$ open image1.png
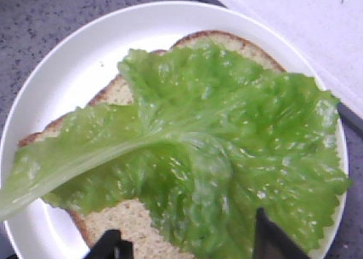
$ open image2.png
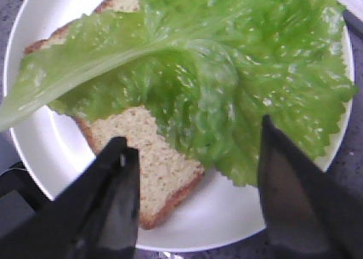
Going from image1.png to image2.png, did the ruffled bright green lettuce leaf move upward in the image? Yes
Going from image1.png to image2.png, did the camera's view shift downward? Yes
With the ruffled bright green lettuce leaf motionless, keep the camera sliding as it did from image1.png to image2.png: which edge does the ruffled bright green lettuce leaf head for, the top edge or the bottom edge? The top edge
